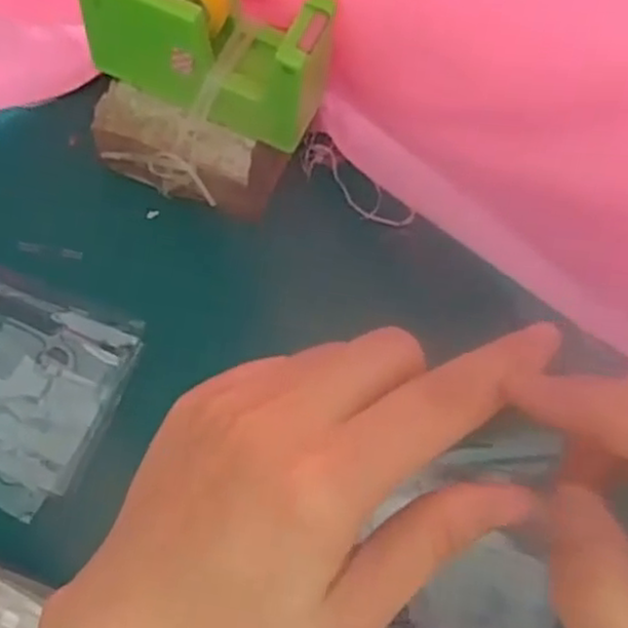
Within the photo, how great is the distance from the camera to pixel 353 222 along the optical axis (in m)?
0.49

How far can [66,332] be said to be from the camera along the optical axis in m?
0.42

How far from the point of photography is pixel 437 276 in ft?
1.62

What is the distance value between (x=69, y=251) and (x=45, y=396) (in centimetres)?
9.7

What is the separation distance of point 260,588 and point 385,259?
1.121 ft

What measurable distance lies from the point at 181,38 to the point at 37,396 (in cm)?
20.8

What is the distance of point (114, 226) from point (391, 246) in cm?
17.7

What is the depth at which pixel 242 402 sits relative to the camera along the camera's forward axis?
190mm

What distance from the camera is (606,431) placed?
174 mm

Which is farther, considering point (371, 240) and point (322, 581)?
point (371, 240)

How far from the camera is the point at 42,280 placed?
45.3cm

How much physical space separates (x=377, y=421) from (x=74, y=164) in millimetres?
362

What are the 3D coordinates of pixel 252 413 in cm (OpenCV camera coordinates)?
(-1.6, 2.5, 18.7)

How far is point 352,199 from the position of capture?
1.604 feet

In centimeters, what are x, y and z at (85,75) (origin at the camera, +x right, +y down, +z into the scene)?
(-15.1, -15.6, 49.0)

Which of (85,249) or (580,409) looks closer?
(580,409)

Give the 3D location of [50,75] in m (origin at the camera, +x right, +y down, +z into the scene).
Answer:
(-0.173, -0.156, 0.487)

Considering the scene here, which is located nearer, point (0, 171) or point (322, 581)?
point (322, 581)

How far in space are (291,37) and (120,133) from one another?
12.1 cm

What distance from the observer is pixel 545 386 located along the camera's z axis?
185mm

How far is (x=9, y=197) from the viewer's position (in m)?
0.47
